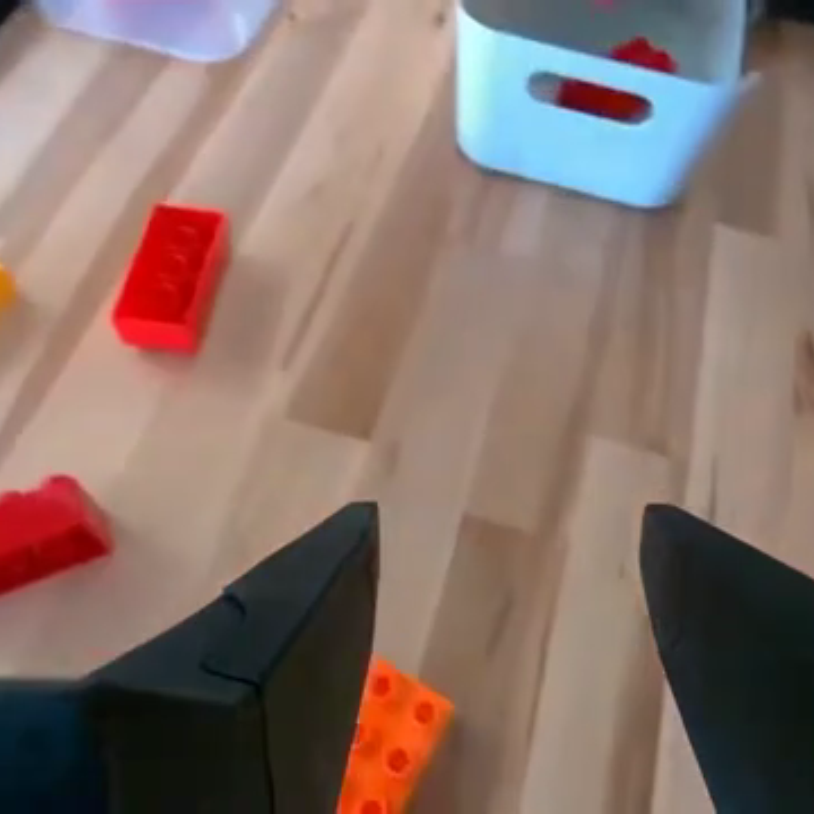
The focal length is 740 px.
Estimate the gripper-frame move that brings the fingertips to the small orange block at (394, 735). left: 30 millimetres, down: 119 millimetres, forward: 86 millimetres
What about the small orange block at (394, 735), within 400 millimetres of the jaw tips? yes
